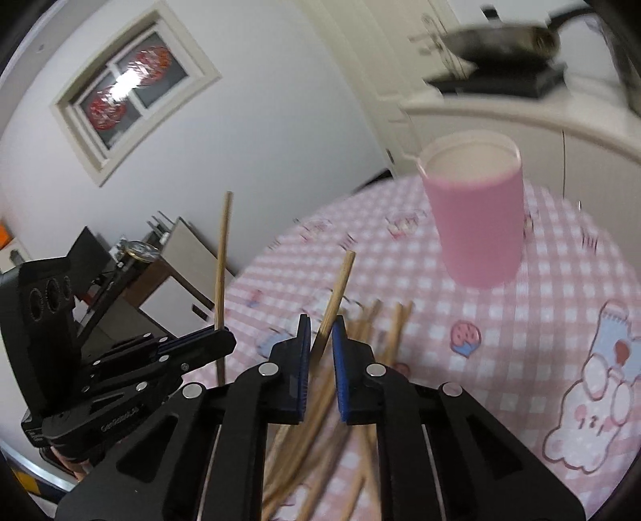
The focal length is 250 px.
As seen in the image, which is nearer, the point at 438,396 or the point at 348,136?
the point at 438,396

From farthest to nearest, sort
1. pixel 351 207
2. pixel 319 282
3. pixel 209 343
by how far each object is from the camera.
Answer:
pixel 351 207, pixel 319 282, pixel 209 343

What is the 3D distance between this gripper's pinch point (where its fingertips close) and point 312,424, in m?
0.108

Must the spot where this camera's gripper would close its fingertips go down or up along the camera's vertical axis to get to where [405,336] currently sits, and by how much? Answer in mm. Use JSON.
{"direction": "down", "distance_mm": 27}

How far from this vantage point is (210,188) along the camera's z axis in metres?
1.391

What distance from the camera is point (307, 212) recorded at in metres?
1.690

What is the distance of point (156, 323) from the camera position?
0.979 metres

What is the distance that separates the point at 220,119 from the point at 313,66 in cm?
66.9

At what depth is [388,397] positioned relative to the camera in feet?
0.214

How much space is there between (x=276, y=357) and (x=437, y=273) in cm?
18.6

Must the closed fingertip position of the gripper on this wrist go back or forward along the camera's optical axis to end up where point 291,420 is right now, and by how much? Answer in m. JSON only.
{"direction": "back", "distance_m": 0.063}

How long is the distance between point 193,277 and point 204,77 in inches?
46.00

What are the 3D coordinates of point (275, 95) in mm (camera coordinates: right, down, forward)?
(-267, -1004, 1245)

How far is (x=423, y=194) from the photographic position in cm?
31.6

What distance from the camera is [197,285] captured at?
1.051m

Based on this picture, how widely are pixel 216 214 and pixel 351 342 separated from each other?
157.1cm

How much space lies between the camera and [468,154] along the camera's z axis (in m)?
0.165

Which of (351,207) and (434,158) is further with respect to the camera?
(351,207)

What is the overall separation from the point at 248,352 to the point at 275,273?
0.129 metres

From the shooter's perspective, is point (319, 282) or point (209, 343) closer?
point (209, 343)

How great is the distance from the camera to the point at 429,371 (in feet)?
0.535

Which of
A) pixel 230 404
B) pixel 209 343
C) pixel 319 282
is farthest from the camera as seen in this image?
pixel 319 282

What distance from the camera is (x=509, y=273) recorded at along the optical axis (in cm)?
16.4

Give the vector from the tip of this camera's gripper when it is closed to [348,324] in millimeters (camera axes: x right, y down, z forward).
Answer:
(28, 25, 107)

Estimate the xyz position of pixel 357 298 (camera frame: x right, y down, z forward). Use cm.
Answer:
(4.0, 3.8, 25.4)

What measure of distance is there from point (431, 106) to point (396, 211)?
293 mm

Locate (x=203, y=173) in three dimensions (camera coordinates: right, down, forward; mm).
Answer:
(-708, -539, 1335)
